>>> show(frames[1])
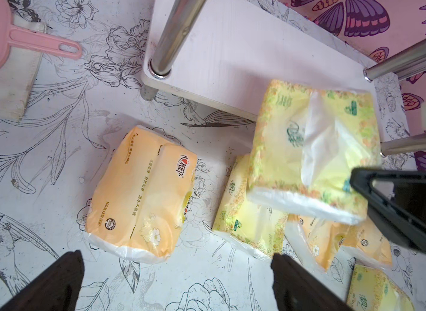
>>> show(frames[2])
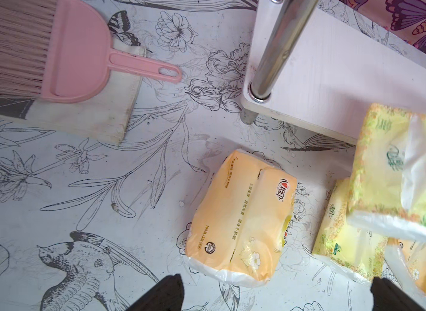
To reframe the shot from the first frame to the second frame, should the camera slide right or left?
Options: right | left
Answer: left
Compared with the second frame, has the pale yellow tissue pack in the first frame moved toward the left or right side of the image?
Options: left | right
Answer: left
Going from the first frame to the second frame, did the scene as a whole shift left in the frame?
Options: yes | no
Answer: no
